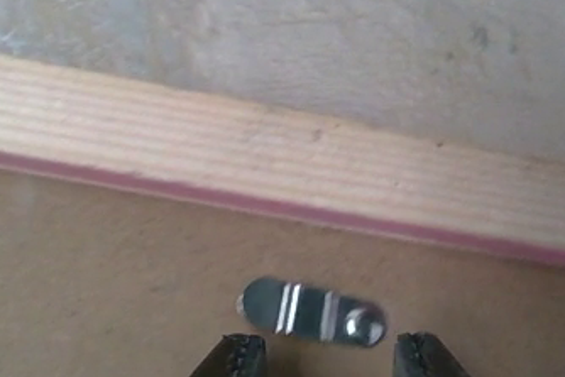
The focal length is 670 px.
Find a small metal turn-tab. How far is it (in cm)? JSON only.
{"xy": [312, 311], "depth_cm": 11.2}
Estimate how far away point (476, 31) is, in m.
0.139
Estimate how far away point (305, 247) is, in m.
0.116
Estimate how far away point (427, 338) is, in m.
0.090
